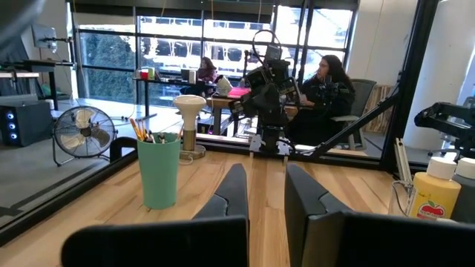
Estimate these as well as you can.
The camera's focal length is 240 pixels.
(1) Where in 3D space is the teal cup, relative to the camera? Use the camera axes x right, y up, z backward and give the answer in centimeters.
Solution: [-13.8, -3.4, -41.7]
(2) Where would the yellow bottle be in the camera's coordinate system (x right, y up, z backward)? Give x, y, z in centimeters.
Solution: [25.5, -7.2, -30.8]
